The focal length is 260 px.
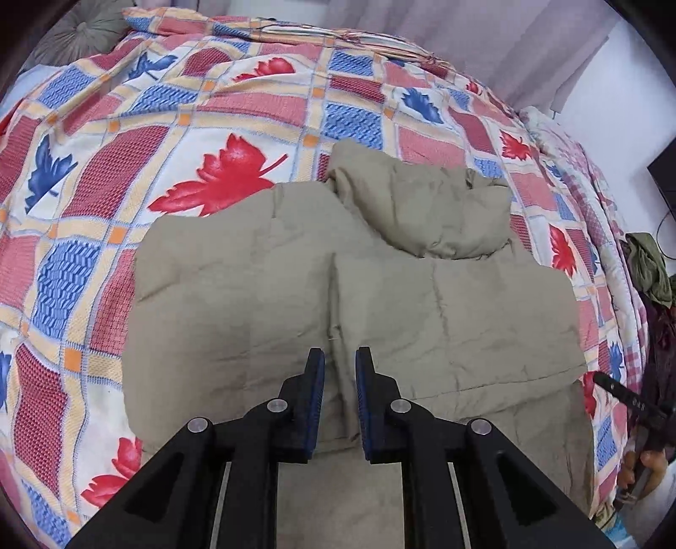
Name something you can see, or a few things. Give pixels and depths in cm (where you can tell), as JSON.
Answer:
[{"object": "khaki padded jacket", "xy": [261, 304], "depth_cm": 17.0}, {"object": "quilt", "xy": [127, 139]}]

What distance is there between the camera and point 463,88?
1.758ft

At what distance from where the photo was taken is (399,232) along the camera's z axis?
239mm

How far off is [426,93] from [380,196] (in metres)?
0.390

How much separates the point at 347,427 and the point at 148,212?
0.843 ft

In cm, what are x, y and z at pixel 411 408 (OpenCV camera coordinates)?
(2.3, 3.9, 7.7)

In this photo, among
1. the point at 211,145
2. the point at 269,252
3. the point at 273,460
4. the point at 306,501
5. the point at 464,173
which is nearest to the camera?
the point at 273,460

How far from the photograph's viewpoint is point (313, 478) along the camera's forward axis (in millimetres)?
138

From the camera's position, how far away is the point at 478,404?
187mm

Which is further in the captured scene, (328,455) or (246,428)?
(328,455)

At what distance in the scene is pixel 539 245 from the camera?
0.378 metres

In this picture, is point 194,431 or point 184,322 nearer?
point 194,431

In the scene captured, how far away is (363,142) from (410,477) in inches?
14.93

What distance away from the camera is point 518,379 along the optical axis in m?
0.200

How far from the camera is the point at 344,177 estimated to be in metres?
0.241

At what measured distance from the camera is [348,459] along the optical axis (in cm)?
15.2

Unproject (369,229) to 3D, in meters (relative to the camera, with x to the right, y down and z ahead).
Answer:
(0.027, -0.056, 0.240)

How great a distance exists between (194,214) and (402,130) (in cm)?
34.0
